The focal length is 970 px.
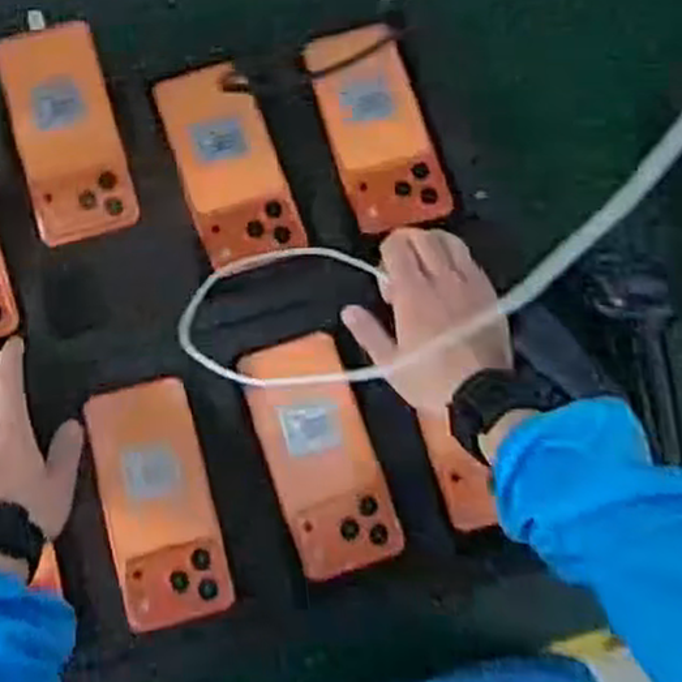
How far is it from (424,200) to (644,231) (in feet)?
0.511

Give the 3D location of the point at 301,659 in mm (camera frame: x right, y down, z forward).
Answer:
(-32, 214, 727)

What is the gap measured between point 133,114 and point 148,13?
8.0 cm

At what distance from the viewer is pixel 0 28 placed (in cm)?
69.1

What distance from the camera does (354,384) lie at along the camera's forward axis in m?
0.748

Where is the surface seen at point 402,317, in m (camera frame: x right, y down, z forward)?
(0.039, -0.018, 0.682)

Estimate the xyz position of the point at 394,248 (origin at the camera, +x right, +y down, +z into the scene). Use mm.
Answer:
(37, -68, 717)

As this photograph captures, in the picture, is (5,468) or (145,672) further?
(145,672)

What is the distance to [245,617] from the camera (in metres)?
0.725

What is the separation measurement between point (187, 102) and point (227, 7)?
0.270 feet

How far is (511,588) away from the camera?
2.428ft

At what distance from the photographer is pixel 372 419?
2.477 feet

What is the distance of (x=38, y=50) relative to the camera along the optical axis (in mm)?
690

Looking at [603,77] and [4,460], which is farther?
[603,77]

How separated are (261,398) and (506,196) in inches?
9.37

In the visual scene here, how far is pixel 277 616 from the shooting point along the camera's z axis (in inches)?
28.72

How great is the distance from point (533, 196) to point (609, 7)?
0.475ft

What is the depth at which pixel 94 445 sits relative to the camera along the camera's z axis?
70.7cm

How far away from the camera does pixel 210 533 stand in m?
0.726

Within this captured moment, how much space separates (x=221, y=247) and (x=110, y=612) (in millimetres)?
270
